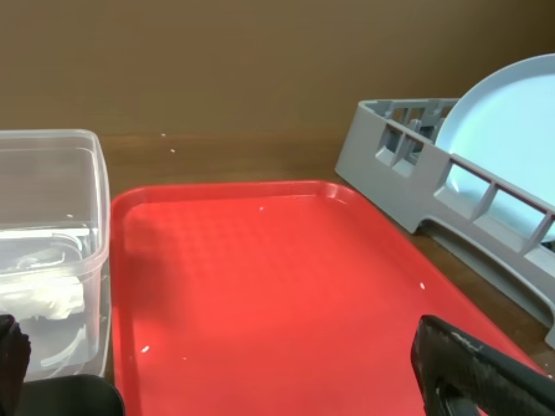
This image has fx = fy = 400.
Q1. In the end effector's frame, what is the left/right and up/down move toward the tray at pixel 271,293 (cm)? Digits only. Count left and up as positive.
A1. [-4.5, -16.1]

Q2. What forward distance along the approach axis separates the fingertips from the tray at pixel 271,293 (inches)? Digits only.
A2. 8.1

